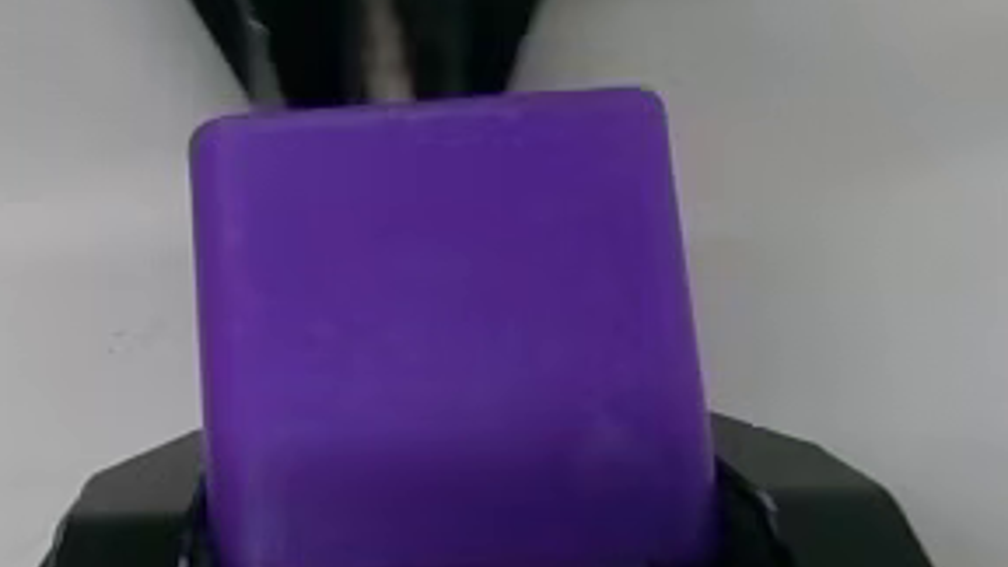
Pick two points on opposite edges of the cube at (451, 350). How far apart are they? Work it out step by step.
Actual size ≈ 2.8 cm
Opposite edges: (202, 367), (691, 335)
Size in pixels = √((691 - 202)² + (367 - 335)²) = 490 px
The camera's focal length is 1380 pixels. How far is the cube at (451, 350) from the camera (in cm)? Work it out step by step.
Depth = focal length · actual size / size in pixels = 1380 · 2.8 / 490 = 7.9 cm
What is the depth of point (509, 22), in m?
0.088
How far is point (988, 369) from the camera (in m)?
0.102
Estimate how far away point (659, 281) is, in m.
0.078
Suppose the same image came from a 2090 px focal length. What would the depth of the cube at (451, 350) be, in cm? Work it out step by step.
Depth = focal length · actual size / size in pixels = 2090 · 2.8 / 490 = 11.9 cm
